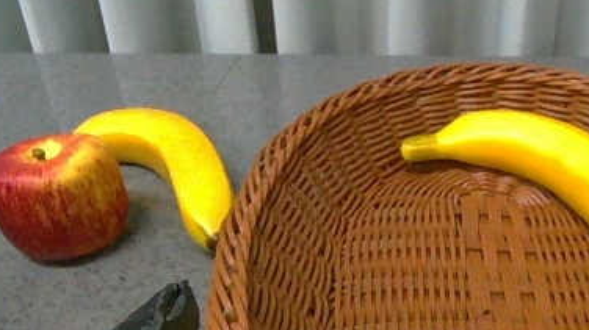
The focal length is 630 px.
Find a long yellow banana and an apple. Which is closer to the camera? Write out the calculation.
Long yellow banana: at (541, 147), depth: about 36.9 cm
Apple: at (57, 197), depth: about 32.0 cm
Comparison: 32.0 < 36.9
Closer: apple
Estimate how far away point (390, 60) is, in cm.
62.4
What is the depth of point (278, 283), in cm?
27.4
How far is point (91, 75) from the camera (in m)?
0.583
